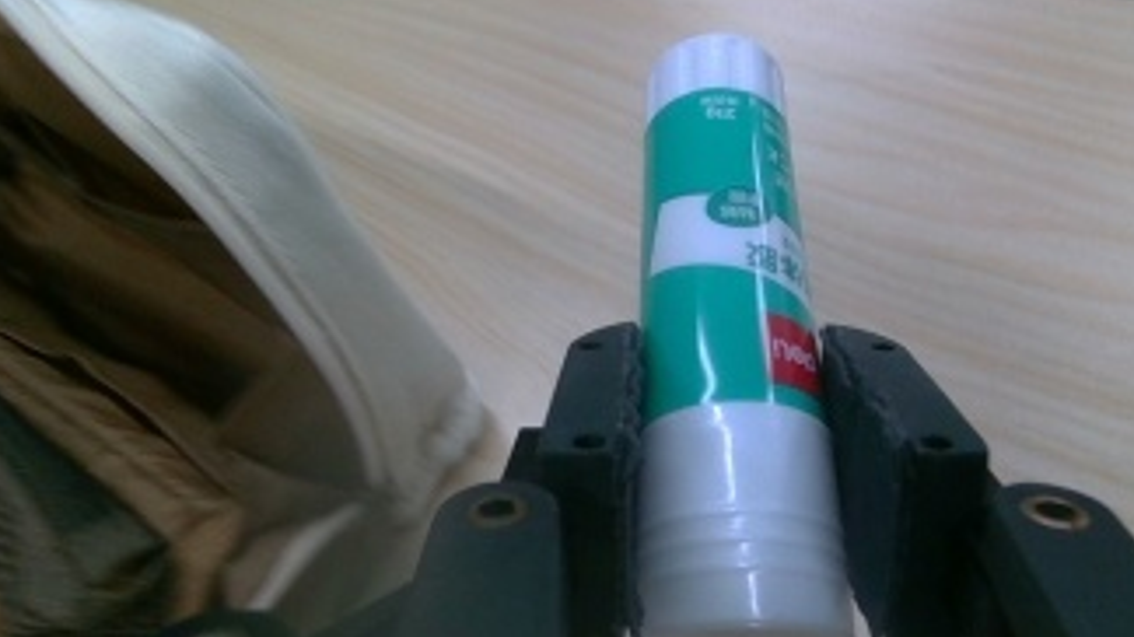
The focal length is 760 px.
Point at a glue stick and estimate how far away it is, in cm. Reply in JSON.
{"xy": [740, 561], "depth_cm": 8.1}
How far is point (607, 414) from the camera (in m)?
0.081
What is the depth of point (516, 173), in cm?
24.8
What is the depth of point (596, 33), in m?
0.292
